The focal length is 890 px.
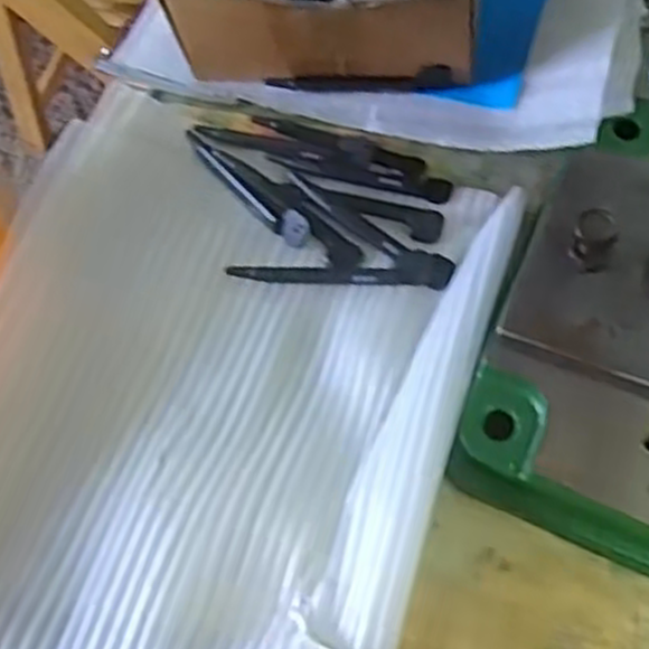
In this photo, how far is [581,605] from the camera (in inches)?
14.20

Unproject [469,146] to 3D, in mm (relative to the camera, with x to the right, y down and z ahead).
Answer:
(74, -91, 441)

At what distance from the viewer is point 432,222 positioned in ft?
1.427

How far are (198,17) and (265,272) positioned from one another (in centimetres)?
13.3

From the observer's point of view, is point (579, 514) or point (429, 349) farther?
point (429, 349)

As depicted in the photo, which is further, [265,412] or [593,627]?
[265,412]

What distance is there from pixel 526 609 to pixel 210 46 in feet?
1.020

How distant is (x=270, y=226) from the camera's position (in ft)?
1.475

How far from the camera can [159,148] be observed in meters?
0.469

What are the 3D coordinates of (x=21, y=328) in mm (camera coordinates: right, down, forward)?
(-133, 0, 422)

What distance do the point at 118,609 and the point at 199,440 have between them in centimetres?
7.1

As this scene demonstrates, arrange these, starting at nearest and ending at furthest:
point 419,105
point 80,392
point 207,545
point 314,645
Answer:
point 314,645, point 207,545, point 80,392, point 419,105

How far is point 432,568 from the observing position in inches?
14.43

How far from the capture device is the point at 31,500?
400 millimetres

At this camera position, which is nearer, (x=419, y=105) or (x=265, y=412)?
(x=265, y=412)

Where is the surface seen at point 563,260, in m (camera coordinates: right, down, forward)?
(0.101, -0.027, 0.368)

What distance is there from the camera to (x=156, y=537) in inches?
15.01

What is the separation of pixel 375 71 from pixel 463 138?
0.062m

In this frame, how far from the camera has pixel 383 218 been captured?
0.436 meters

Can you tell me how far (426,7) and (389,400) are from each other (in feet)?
0.612

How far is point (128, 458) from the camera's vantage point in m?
0.401

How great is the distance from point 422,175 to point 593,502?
189mm

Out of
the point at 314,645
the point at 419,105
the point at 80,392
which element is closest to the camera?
the point at 314,645
